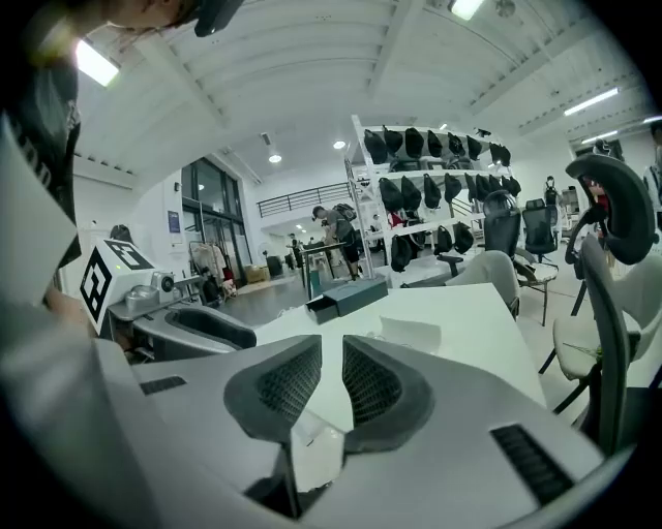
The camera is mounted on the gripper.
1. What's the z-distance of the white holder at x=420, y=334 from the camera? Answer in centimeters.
about 34.8 centimeters
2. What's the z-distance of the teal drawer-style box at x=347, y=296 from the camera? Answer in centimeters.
about 57.9 centimeters
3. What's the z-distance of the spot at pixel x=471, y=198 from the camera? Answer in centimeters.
about 110.4 centimeters
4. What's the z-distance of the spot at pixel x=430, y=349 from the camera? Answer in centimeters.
about 28.6 centimeters
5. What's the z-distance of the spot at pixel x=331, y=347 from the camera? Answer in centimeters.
about 39.7 centimeters
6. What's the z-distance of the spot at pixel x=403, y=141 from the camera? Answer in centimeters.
about 101.9 centimeters
